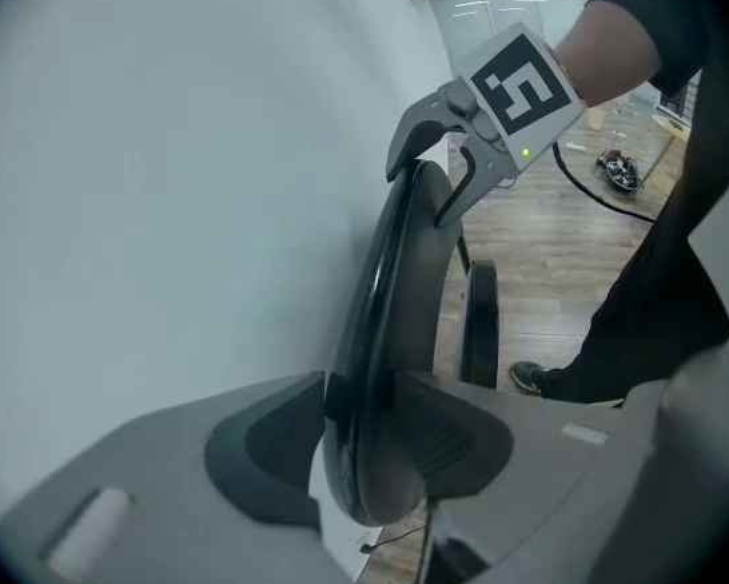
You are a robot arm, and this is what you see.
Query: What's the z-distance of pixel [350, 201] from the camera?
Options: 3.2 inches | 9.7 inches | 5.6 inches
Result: 9.7 inches
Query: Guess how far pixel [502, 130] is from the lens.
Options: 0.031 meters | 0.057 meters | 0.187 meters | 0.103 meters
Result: 0.103 meters
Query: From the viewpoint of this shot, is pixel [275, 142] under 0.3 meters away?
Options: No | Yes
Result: Yes
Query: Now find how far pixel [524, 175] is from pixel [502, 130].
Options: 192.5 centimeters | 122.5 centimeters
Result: 192.5 centimeters
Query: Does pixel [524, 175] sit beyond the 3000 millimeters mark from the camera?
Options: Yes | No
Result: No
